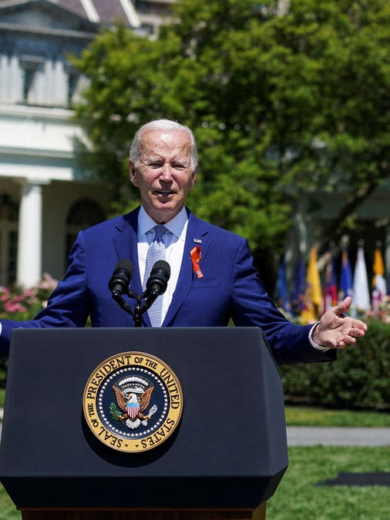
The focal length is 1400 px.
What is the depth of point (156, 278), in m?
4.746
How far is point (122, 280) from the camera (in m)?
4.816
